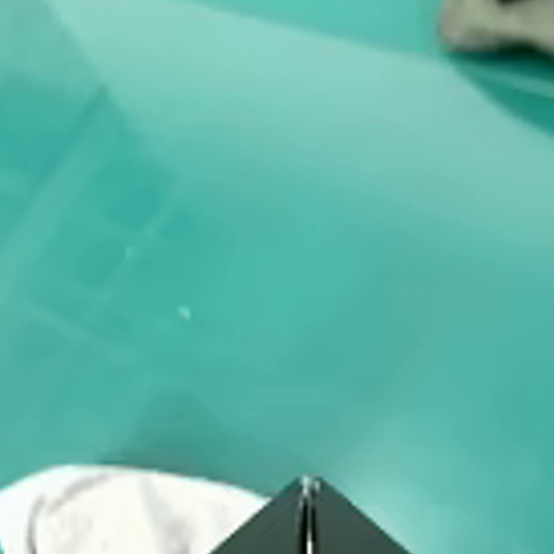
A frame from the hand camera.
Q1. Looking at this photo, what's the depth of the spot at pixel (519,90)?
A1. approximately 0.679 m

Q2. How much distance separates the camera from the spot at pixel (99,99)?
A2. approximately 0.792 m

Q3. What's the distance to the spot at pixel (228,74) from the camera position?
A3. approximately 0.764 m

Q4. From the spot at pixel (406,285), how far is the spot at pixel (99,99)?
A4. approximately 0.327 m

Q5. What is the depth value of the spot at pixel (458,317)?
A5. approximately 0.605 m

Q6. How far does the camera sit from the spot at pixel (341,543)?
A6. approximately 0.133 m

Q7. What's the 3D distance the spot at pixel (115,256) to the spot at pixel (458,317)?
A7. approximately 0.265 m

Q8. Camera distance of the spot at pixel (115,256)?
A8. approximately 0.706 m

